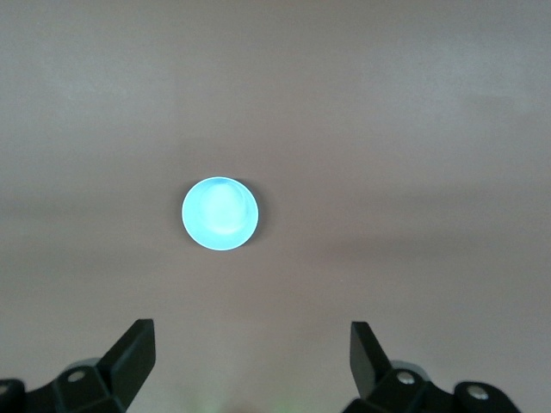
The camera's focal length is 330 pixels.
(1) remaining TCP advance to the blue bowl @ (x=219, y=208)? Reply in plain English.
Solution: The axial distance from the jaws to the blue bowl @ (x=219, y=208) is 40.5 centimeters.
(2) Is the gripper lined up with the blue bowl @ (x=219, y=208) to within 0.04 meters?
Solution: No
